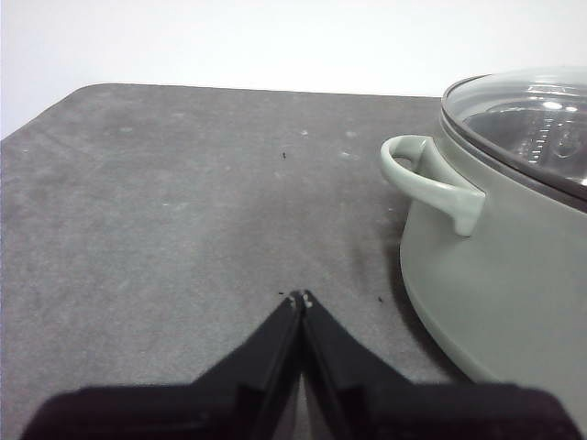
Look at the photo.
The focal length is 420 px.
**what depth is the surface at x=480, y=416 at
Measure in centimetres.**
Around 5.2 centimetres

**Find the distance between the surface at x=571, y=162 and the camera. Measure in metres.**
Around 0.322 metres

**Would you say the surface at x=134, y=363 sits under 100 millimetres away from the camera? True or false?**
False

